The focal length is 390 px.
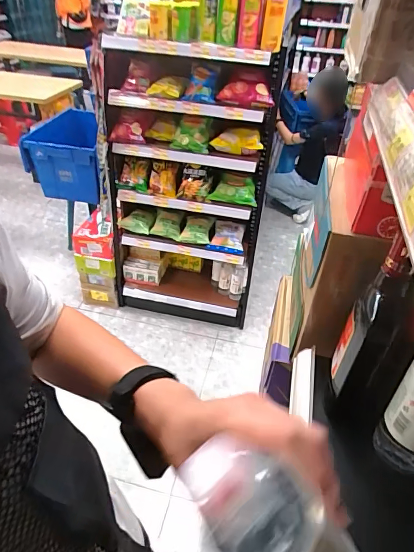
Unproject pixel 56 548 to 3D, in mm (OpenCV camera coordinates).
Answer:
(-120, 217, 315)

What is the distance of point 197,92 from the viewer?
1412mm

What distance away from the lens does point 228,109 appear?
1.42 m

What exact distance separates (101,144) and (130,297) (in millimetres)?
774

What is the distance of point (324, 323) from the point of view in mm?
547

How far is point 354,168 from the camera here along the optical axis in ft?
2.08

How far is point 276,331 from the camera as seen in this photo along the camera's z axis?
0.69m

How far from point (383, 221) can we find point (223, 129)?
3.958 ft

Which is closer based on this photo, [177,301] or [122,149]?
[122,149]

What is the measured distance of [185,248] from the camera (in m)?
1.84

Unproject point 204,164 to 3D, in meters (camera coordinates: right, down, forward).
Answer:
(-0.010, -0.462, 1.608)

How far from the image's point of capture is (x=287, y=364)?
0.62 meters

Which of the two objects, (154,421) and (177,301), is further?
(177,301)

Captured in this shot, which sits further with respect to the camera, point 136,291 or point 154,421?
point 136,291

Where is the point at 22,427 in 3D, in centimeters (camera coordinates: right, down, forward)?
(-13.4, 11.0, 28.6)

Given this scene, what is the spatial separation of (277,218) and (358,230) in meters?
2.50

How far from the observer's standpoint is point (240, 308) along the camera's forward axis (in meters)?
1.96

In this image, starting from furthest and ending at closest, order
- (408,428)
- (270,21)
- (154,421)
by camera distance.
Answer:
(270,21), (408,428), (154,421)

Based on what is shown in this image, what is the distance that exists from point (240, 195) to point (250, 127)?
0.908ft

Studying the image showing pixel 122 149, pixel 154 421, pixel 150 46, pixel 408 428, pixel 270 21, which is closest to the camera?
pixel 154 421

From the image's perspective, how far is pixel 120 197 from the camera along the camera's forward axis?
1.73 meters

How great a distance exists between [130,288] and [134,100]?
91.1 cm

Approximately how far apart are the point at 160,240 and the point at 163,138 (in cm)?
46.8
